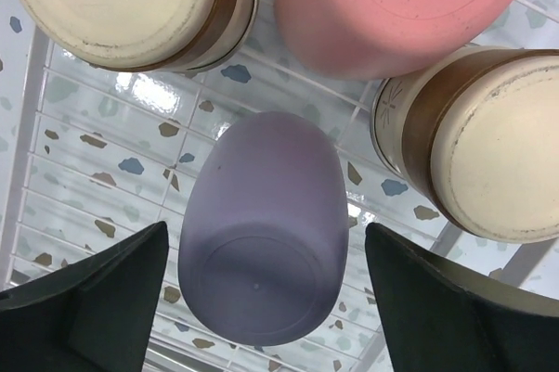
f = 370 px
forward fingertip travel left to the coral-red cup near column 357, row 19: 7 mm
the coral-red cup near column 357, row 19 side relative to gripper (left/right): Right
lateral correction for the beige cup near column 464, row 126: Right by 64 mm
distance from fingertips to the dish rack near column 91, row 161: 180 mm
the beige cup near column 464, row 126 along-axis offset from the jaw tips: 8 mm
